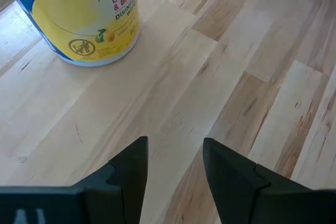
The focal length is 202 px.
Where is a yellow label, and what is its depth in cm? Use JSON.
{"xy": [85, 31], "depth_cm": 17.4}
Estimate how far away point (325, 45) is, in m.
0.249
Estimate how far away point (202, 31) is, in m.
0.250
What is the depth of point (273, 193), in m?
0.054
